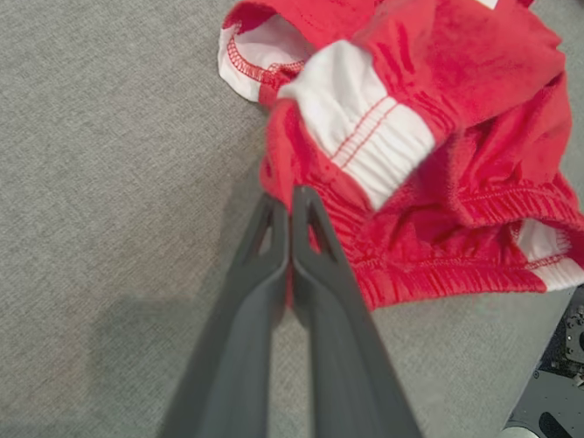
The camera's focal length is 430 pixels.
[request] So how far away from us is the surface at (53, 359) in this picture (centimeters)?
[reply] Roughly 16.1 cm
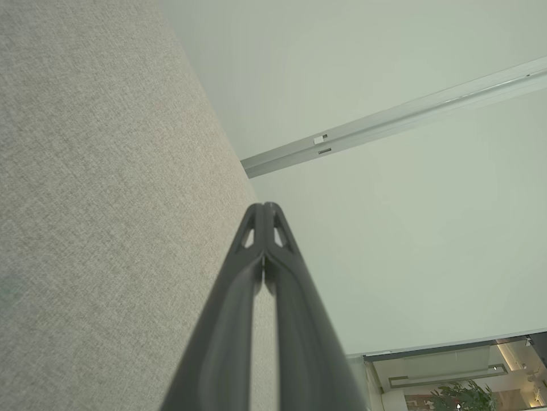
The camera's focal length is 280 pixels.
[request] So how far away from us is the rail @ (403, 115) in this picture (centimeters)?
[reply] Roughly 68.7 cm
